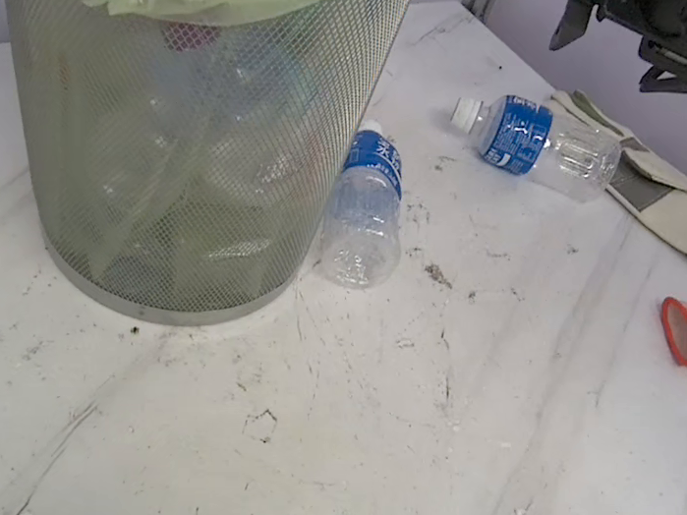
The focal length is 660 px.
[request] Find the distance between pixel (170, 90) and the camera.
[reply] about 32.7 centimetres
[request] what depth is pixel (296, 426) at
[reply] about 43.7 centimetres
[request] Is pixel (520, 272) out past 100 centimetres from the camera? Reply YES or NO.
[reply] NO
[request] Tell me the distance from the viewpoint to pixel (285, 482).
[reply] about 41.0 centimetres
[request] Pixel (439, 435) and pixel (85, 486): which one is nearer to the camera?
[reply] pixel (85, 486)
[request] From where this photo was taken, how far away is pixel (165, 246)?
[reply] about 41.0 centimetres
